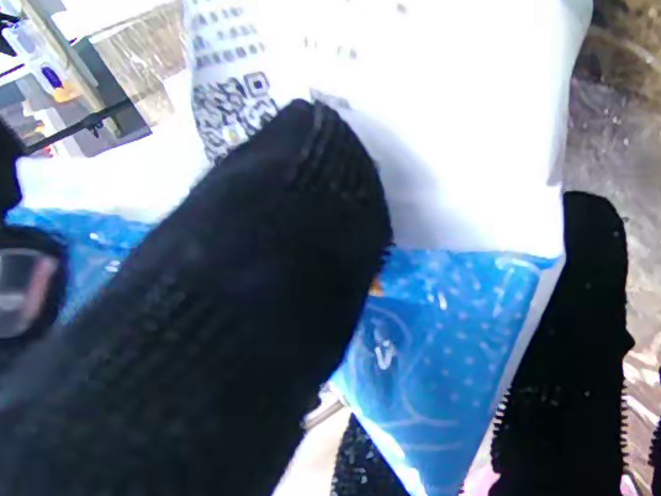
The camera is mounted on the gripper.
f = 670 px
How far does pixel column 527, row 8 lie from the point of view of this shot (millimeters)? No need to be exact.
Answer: About 83 mm.
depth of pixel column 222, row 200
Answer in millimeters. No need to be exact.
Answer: About 81 mm.
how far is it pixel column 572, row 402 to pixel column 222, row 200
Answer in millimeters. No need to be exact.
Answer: About 64 mm.
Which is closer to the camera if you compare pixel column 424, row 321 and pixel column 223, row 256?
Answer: Pixel column 223, row 256.
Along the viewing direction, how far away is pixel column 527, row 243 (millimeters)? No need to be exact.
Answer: About 94 mm.
